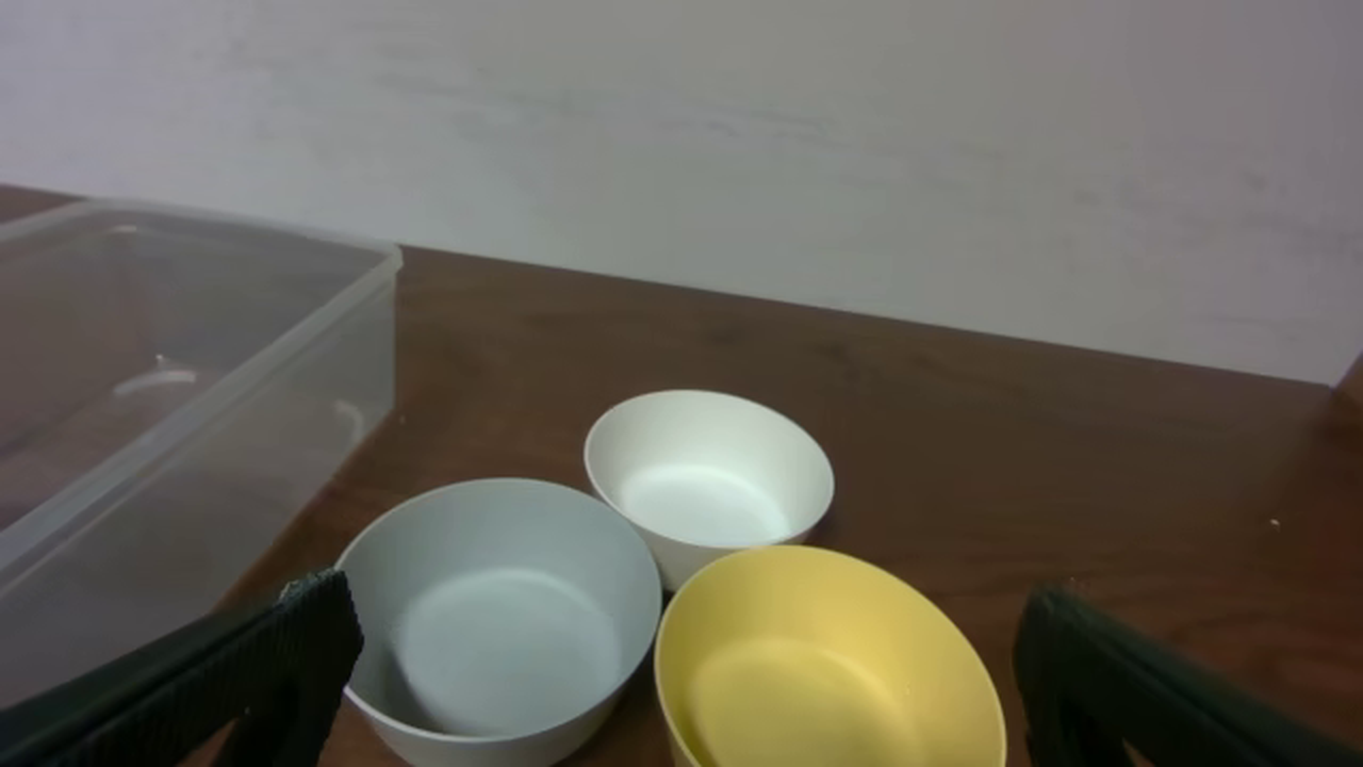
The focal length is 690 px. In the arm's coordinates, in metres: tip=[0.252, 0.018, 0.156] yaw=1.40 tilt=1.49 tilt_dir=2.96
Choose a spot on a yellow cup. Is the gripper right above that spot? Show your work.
Yellow cup: pixel (820, 672)
Where the gripper would land: below the image
Gap right in the image: about 0.073 m
Gap up in the image: about 0.128 m
Image right, in the arm's axes = (cos(yaw), sin(yaw)) = (cos(1.40), sin(1.40)) = (0.170, 0.985)
Image up, in the arm's axes = (-sin(yaw), cos(yaw)) = (-0.985, 0.170)
Move = gap right * image right + gap up * image up = 0.073 * (0.170, 0.985) + 0.128 * (-0.985, 0.170) = (-0.114, 0.094) m
Goal = tip + move = (0.252, 0.018) + (-0.114, 0.094) = (0.138, 0.112) m
Length of the move = sqrt((-0.114)^2 + 0.094^2) = 0.148 m
Lined up (within 0.02 m)? 0.148 >= 0.02, so no
